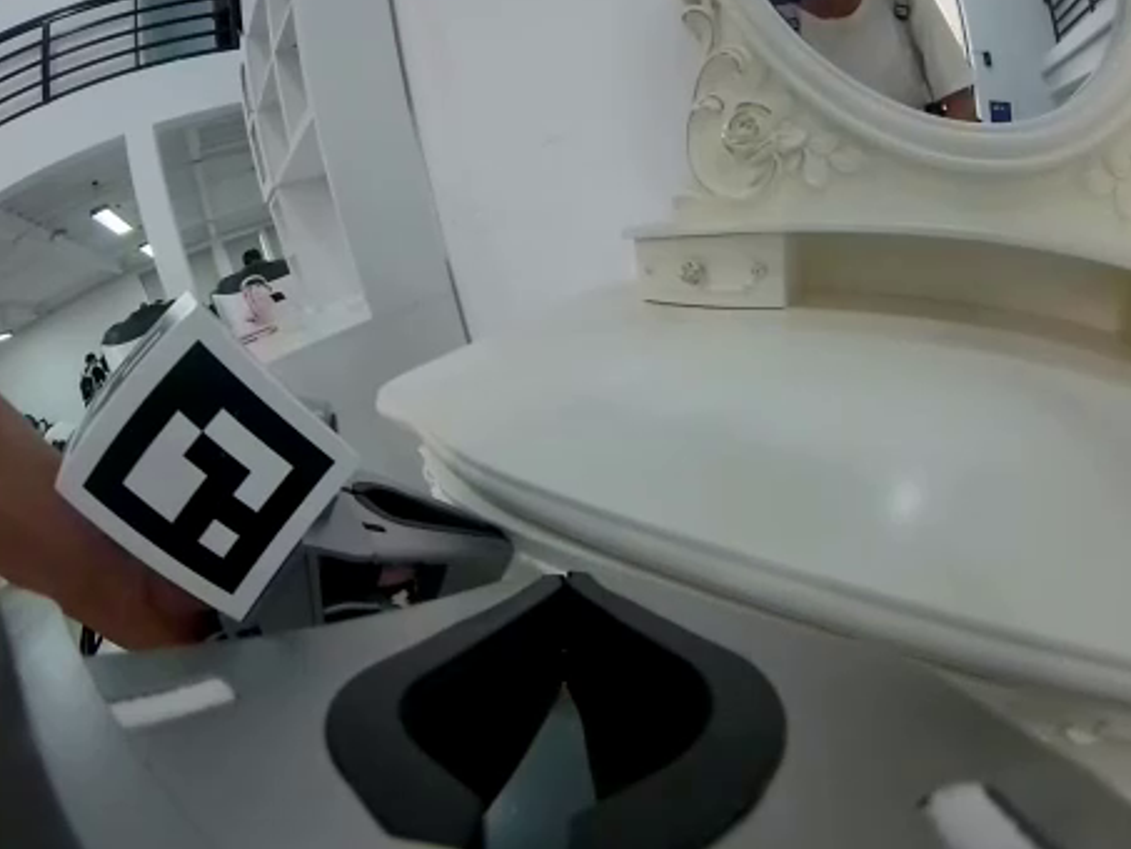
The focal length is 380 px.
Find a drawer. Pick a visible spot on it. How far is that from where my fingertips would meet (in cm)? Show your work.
Where the fingertips would meet: at (556, 570), depth ≈ 10.7 cm
Drawer: at (677, 268), depth ≈ 38.9 cm
Forward = object depth − fingertip depth = 38.9 − 10.7 = 28.2 cm
Right of the fingertips ≈ 11.2 cm
Down from the fingertips ≈ -18.7 cm
Straight-line distance = √(forward² + right² + down²) = √(28.2² + 11.2² + (-18.7)²) = 35.6 cm
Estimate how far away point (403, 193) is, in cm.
82.2
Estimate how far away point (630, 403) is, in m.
0.246
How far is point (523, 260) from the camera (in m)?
0.762
